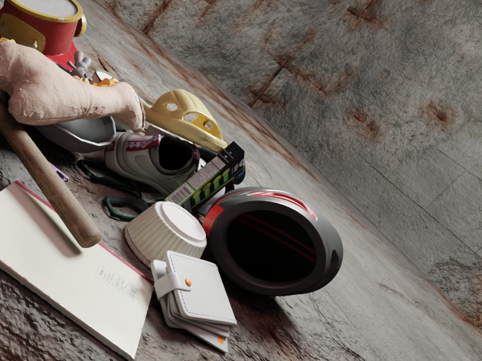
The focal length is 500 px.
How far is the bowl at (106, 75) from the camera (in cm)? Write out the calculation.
Opposite edges: (100, 69), (129, 130)
Actual span parallel to the image plane: about 14.0 cm
Span in the image = sqrt((129 - 100)^2 + (130 - 69)^2) = 68 px
Distance from the camera = focal length * actual span / span in the image = 500 * 14.0 / 68 = 102.9 cm
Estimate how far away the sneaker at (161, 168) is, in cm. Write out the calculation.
Opposite edges: (114, 134), (197, 171)
Actual span parallel to the image plane: about 15.5 cm
Span in the image = sqrt((197 - 114)^2 + (171 - 134)^2) = 91 px
Distance from the camera = focal length * actual span / span in the image = 500 * 15.5 / 91 = 85.2 cm
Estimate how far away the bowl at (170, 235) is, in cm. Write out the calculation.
Opposite edges: (123, 233), (205, 233)
Actual span parallel to the image plane: about 11.3 cm
Span in the image = 205 - 123 = 82 px
Distance from the camera = focal length * actual span / span in the image = 500 * 11.3 / 82 = 68.9 cm
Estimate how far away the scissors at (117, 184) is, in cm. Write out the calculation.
Opposite edges: (77, 161), (155, 202)
Actual span parallel to the image plane: about 14.1 cm
Span in the image = sqrt((155 - 77)^2 + (202 - 161)^2) = 88 px
Distance from the camera = focal length * actual span / span in the image = 500 * 14.1 / 88 = 80.1 cm
